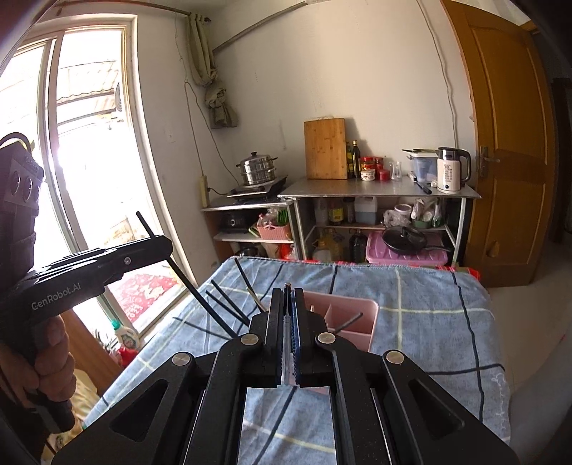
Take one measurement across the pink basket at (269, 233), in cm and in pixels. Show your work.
Physical size: about 22.3 cm
Edge pixels: (259, 234), (291, 232)
Size in pixels = sqrt((291 - 259)^2 + (234 - 232)^2) = 32 px
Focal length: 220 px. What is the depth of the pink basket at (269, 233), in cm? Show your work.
Distance = focal length * physical size / size in pixels = 220 * 22.3 / 32 = 153.3 cm
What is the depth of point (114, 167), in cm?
227.9
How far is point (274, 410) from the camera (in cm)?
27.8
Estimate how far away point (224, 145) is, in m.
1.73
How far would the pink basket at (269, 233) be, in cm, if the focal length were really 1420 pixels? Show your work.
Distance = focal length * physical size / size in pixels = 1420 * 22.3 / 32 = 989.6 cm
